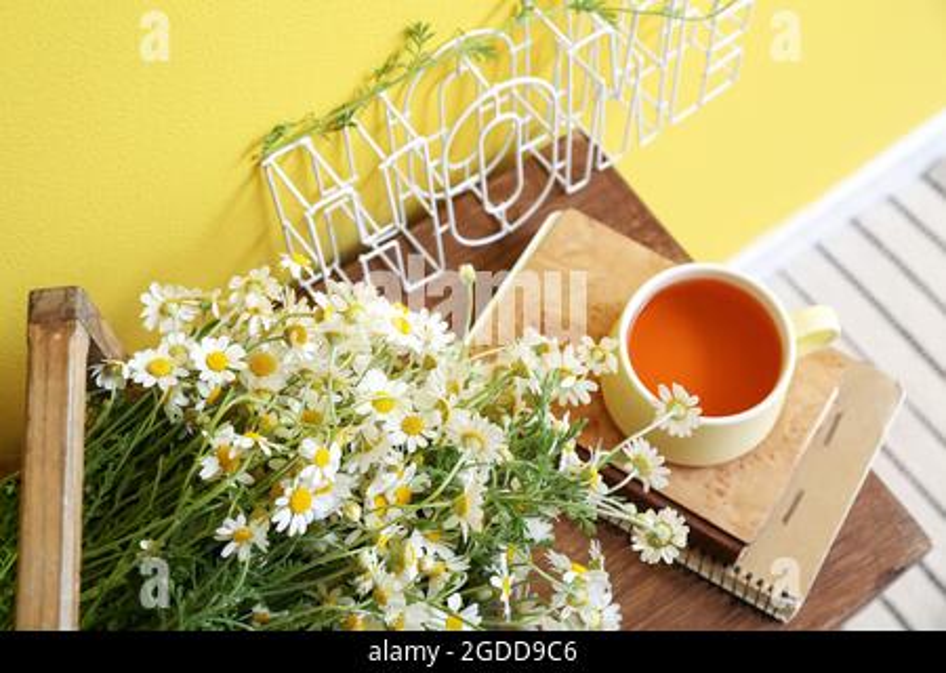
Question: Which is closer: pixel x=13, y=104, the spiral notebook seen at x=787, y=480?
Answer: pixel x=13, y=104

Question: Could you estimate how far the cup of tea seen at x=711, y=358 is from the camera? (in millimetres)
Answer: 905 millimetres

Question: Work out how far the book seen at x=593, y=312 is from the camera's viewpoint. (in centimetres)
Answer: 94.8 centimetres

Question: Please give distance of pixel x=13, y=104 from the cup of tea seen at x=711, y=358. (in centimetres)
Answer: 33.7 centimetres

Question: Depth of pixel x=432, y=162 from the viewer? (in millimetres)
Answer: 972 millimetres

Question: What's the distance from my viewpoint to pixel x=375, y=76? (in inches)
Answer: 35.2 inches

